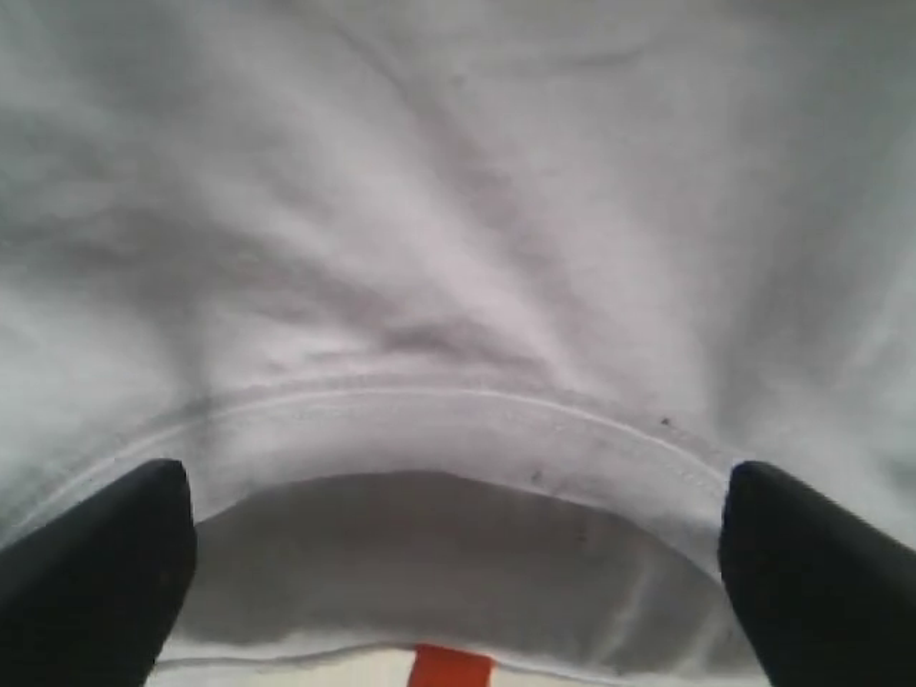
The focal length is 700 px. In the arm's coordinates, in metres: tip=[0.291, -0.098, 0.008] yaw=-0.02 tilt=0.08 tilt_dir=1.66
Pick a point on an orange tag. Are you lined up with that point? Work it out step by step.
Orange tag: pixel (440, 666)
Going straight down, the gripper lands at: (452, 421)
Offset right in the image ~ -0.001 m
Offset up in the image ~ -0.056 m
Image right, in the arm's axes = (cos(yaw), sin(yaw)) = (cos(-0.02), sin(-0.02)) = (1.000, -0.020)
Image up, in the arm's axes = (-sin(yaw), cos(yaw)) = (0.020, 1.000)
Move = offset right * image right + offset up * image up = -0.001 * (1.000, -0.020) + (-0.056) * (0.020, 1.000) = (-0.002, -0.056) m
Target = tip + move = (0.291, -0.098) + (-0.002, -0.056) = (0.289, -0.154) m
Distance to move = sqrt((-0.002)**2 + (-0.056)**2) = 0.056 m
Lined up (within 0.02 m)? 0.056 >= 0.02, so no
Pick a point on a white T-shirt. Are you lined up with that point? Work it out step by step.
White T-shirt: pixel (513, 246)
Going straight down, the gripper lands at: (452, 421)
Offset right in the image ~ 0.011 m
Offset up in the image ~ 0.039 m
Image right, in the arm's axes = (cos(yaw), sin(yaw)) = (cos(-0.02), sin(-0.02)) = (1.000, -0.020)
Image up, in the arm's axes = (-sin(yaw), cos(yaw)) = (0.020, 1.000)
Move = offset right * image right + offset up * image up = 0.011 * (1.000, -0.020) + 0.039 * (0.020, 1.000) = (0.012, 0.039) m
Target = tip + move = (0.291, -0.098) + (0.012, 0.039) = (0.303, -0.059) m
Distance to move = sqrt(0.012**2 + 0.039**2) = 0.041 m
Lined up (within 0.02 m)? 0.041 >= 0.02, so no
